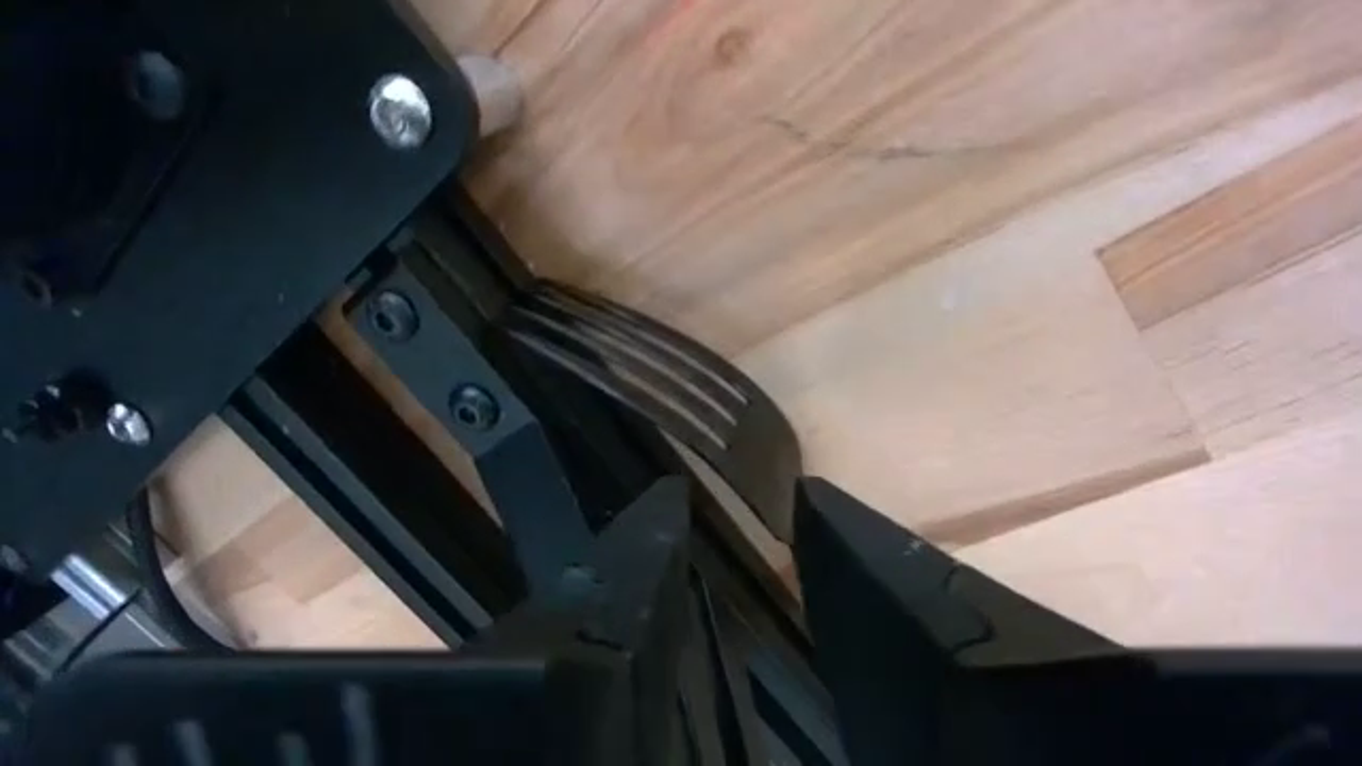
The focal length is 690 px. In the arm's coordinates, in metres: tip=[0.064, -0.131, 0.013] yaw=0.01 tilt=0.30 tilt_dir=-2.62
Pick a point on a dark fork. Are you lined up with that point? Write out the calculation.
Dark fork: pixel (648, 394)
Where the gripper would land: (766, 452)
Error right in the image ~ -0.021 m
Error up in the image ~ 0.011 m
Image right, in the arm's axes = (cos(yaw), sin(yaw)) = (cos(0.01), sin(0.01)) = (1.000, 0.010)
Image up, in the arm's axes = (-sin(yaw), cos(yaw)) = (-0.010, 1.000)
Move = error right * image right + error up * image up = -0.021 * (1.000, 0.010) + 0.011 * (-0.010, 1.000) = (-0.021, 0.011) m
New position = tip + move = (0.064, -0.131) + (-0.021, 0.011) = (0.043, -0.120) m
Length of the move = sqrt((-0.021)**2 + 0.011**2) = 0.024 m
Lined up (within 0.02 m)? 0.024 >= 0.02, so no
